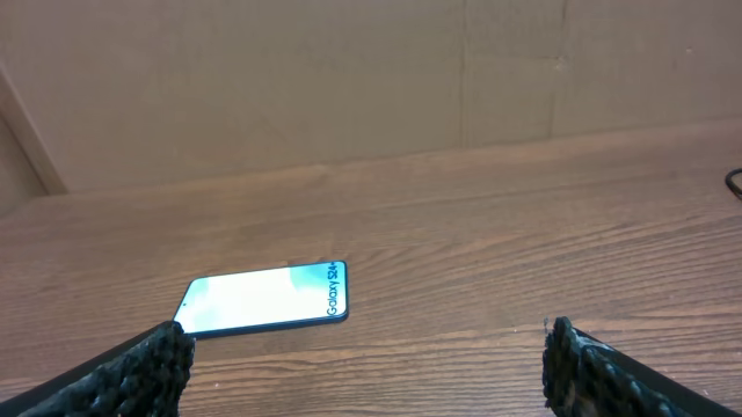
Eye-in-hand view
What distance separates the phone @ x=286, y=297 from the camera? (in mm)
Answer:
344 mm
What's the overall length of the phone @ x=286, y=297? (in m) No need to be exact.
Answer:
0.16 m
